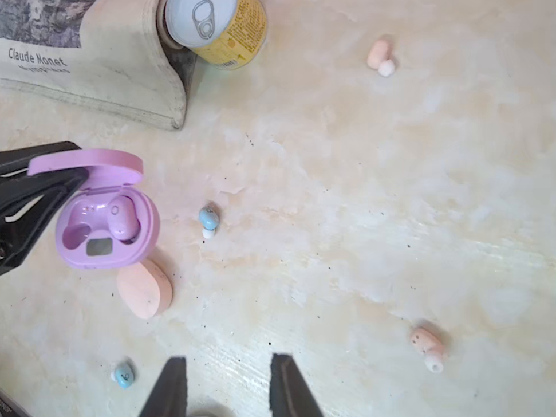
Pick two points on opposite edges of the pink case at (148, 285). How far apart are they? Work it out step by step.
True span ≈ 5.0 cm
Edges: (123, 301), (166, 275)
Apparent span = sqrt((166 - 123)^2 + (301 - 275)^2) = 50 px
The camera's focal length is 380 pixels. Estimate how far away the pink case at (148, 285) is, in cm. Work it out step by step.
Distance from the camera = focal length * true span / apparent span = 380 * 5.0 / 50 = 38.0 cm
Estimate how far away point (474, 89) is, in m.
0.28
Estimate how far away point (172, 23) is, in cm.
34.4
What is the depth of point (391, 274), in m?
0.29
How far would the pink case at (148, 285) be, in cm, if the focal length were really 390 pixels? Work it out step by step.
Distance from the camera = focal length * true span / apparent span = 390 * 5.0 / 50 = 39.0 cm
